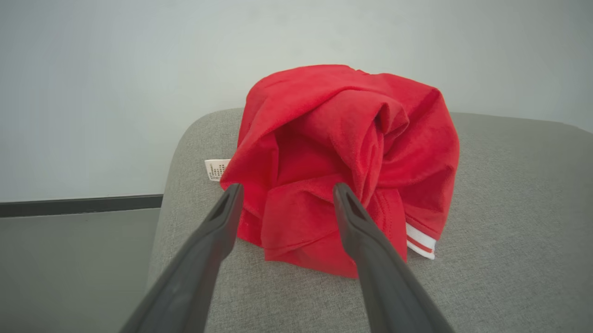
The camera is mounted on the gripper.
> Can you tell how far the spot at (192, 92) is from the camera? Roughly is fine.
~0.45 m
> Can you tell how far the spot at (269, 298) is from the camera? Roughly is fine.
~0.15 m
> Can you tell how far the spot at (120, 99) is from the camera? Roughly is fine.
~0.44 m
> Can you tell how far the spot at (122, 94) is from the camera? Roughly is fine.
~0.44 m
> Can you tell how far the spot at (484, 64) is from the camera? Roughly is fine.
~0.48 m
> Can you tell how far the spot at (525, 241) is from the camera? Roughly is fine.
~0.22 m
